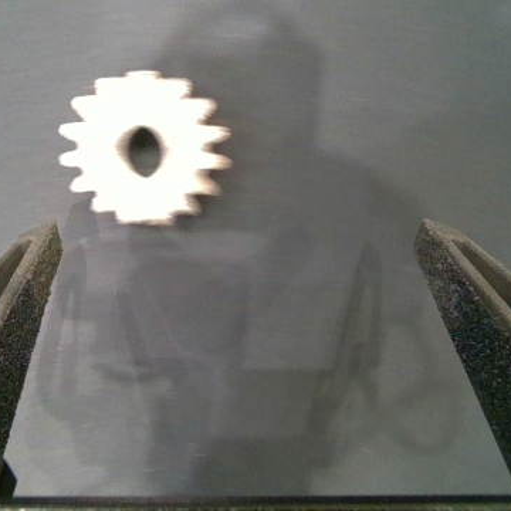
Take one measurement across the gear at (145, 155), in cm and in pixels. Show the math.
True size ≈ 4.2 cm
Endpoints: (145, 71), (145, 223)
Size in the image = 223 - 71 = 152 px
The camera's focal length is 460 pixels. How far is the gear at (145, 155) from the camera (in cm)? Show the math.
Depth = focal length · true size / size in the image = 460 · 4.2 / 152 = 12.7 cm
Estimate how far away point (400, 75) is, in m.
0.141
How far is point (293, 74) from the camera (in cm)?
14.2
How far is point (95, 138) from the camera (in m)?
0.129
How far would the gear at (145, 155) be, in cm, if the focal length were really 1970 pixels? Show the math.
Depth = focal length · true size / size in the image = 1970 · 4.2 / 152 = 54.4 cm
